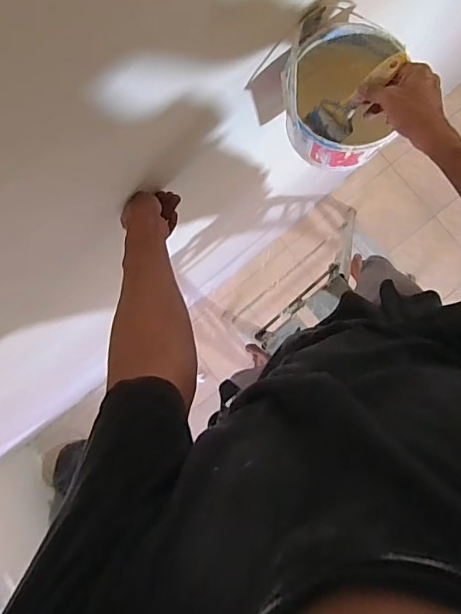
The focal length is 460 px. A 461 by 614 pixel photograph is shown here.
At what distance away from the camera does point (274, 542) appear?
27.9 centimetres

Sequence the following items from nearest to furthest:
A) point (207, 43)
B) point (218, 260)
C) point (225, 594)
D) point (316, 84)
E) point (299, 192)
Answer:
1. point (225, 594)
2. point (207, 43)
3. point (316, 84)
4. point (299, 192)
5. point (218, 260)

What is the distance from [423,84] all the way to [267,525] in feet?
1.498

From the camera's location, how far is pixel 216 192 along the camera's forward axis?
3.876ft

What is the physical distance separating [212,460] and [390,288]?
36.6 centimetres

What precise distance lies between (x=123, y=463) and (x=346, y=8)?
0.593m

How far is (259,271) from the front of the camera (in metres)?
2.747

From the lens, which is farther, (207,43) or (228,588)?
(207,43)

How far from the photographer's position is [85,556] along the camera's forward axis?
0.319 metres

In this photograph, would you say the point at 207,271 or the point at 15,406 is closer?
the point at 15,406

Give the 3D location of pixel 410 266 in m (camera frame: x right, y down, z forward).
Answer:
(1.035, -0.241, 2.609)

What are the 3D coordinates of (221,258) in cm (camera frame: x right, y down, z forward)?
(-4.1, -27.1, 242.8)

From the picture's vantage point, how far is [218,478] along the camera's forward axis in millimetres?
352

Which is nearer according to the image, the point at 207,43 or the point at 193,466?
the point at 193,466

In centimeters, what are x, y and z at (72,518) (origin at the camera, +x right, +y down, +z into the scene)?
(-9.9, 12.8, 35.4)

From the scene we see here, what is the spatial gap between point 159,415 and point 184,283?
6.589ft

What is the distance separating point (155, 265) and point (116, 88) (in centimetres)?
22.1

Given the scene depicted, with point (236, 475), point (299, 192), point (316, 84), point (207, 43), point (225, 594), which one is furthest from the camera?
point (299, 192)

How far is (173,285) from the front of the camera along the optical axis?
60.3 cm

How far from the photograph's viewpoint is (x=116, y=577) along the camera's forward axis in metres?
0.297

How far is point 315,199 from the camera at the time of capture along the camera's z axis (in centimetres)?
255.0

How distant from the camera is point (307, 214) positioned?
2610mm

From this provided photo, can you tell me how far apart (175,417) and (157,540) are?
11.6 centimetres
